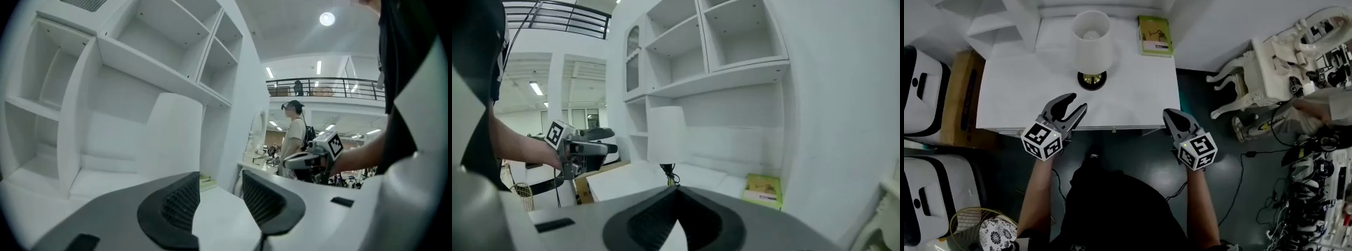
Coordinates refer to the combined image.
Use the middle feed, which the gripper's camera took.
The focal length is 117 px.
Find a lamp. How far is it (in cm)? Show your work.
Position in the image: (664, 132)
Endpoints: (648, 146), (687, 146)
Span in the image = 687 - 648 = 39 px
Real span ~ 12.2 cm
Depth = focal length * real span / span in the image = 117 * 12.2 / 39 = 36.6 cm
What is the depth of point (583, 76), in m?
2.11
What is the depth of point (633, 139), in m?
0.91
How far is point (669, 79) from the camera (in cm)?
80.8
